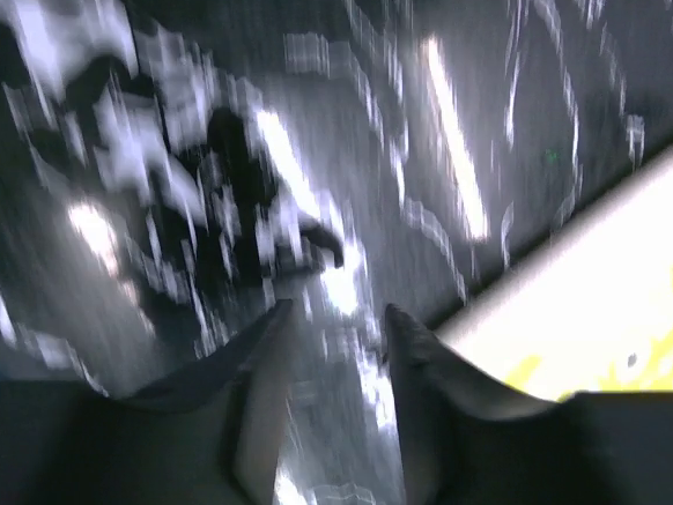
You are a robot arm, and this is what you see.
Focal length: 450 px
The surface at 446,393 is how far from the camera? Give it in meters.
The surface at 446,393 sits about 0.074 meters away.

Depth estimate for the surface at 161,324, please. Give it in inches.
6.1 inches or so.

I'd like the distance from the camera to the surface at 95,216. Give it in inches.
Approximately 5.3 inches.

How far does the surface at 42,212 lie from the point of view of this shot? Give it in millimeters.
It's 130 millimeters away.

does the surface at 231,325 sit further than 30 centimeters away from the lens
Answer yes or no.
No

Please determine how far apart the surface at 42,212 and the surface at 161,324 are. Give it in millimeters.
That's roughly 50 millimeters.

